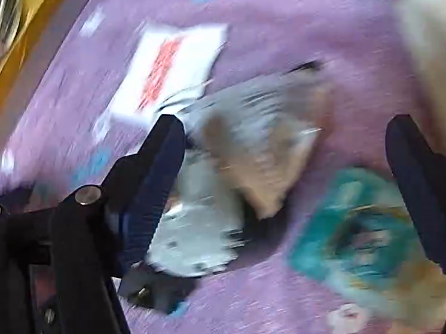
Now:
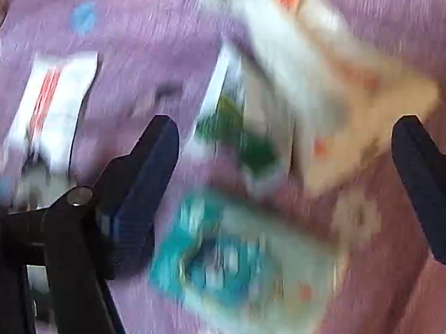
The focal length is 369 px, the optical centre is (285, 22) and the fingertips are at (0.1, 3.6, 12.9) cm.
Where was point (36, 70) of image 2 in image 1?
[148, 39]
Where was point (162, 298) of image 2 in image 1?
[298, 280]
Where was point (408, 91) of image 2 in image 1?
out of view
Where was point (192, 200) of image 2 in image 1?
[345, 181]
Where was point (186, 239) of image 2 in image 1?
[337, 220]
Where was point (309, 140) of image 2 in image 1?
out of view
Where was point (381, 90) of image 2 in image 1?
out of view
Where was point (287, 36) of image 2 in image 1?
[442, 18]
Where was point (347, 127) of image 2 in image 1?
out of view
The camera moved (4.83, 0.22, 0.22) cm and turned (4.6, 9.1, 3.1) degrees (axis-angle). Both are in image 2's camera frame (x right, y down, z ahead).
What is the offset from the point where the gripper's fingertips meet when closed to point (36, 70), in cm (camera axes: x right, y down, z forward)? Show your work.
Match in image 1: (148, 39)
Lens distortion: too large to triangulate
Depth by eye ≈ 22.1 cm
Right of the camera ≈ -18.0 cm
Down from the camera ≈ 3.5 cm
From the fingertips = (right, down, depth) - fingertips = (-18.0, 3.5, 22.1) - (0.1, 3.6, 12.9) = (-18.1, -0.1, 9.2) cm
Would closing now pinch that exact spot? no
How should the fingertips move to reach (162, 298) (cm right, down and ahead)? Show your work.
Match in image 1: (298, 280)
Lens distortion: too large to triangulate
Depth by eye ≈ 13.5 cm
Right of the camera ≈ -6.0 cm
Down from the camera ≈ 13.5 cm
From the fingertips = (right, down, depth) - fingertips = (-6.0, 13.5, 13.5) - (0.1, 3.6, 12.9) = (-6.1, 9.9, 0.6) cm
Would closing now pinch that exact spot? no
